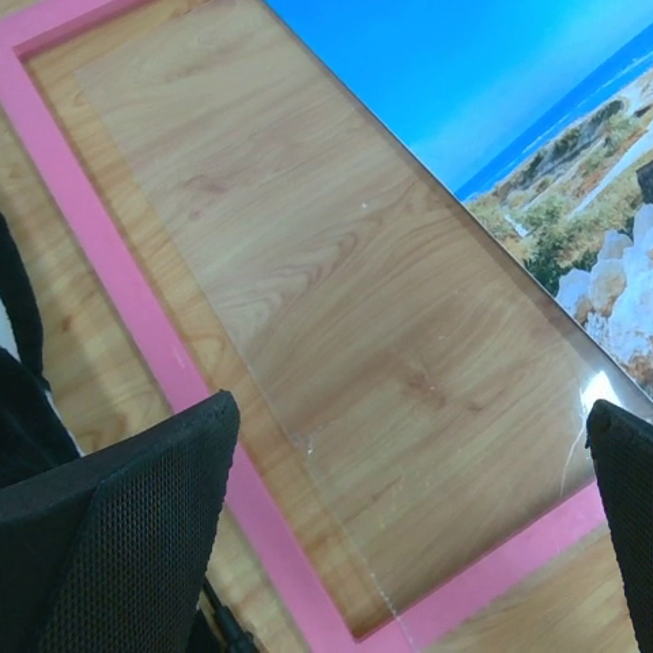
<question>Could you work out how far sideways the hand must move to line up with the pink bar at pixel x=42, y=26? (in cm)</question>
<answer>Left: 23.3 centimeters.</answer>
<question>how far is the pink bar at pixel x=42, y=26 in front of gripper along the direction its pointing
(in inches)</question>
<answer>~11.4 inches.</answer>
